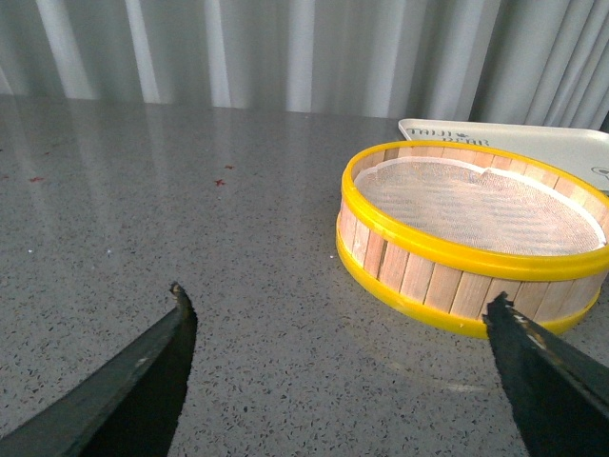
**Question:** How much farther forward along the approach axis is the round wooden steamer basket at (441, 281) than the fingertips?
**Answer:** About 0.122m along the axis.

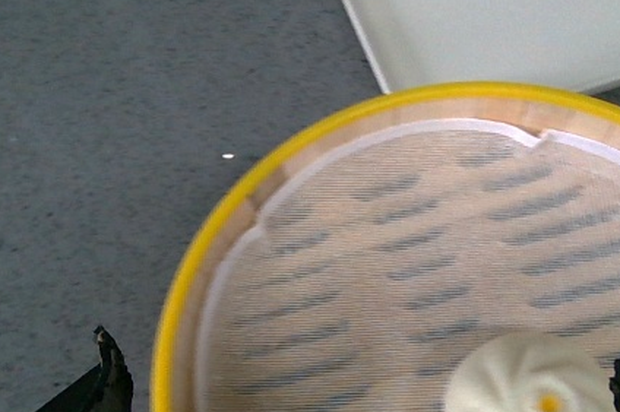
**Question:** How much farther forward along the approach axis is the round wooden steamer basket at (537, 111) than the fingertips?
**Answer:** About 0.147m along the axis.

